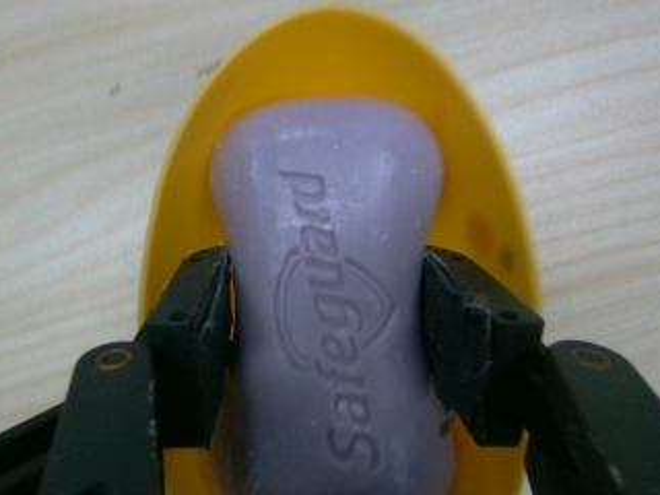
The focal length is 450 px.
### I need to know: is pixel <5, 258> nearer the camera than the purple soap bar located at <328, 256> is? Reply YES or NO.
NO

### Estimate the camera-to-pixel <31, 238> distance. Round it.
about 14 cm

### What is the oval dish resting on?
The oval dish is resting on a light surface with a wood-grain pattern.

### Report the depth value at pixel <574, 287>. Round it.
about 15 cm

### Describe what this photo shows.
A black two-fingered gripper is positioned around a pale purple bar of soap embossed with the word Safeguard. The soap sits in a yellow oval dish on a light surface with a wood-grain pattern.

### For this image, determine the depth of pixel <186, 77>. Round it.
about 15 cm

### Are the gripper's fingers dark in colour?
Yes, the gripper's fingers are dark in colour.

